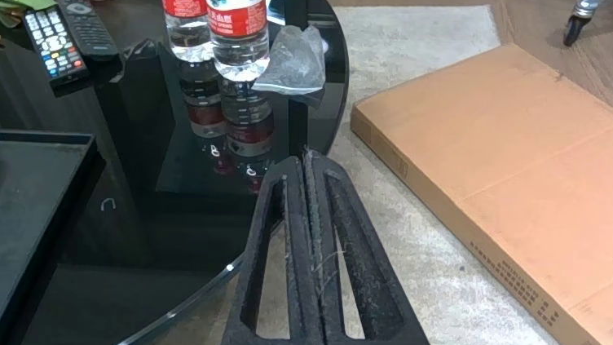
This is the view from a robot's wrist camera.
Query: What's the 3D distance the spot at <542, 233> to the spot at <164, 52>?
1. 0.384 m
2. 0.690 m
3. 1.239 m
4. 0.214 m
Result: 2
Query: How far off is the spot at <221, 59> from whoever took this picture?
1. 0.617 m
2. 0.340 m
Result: 1
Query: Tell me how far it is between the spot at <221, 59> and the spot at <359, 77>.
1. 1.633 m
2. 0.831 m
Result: 2
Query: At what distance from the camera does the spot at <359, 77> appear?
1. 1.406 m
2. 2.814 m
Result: 1
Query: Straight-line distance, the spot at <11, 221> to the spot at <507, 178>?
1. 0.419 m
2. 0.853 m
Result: 2
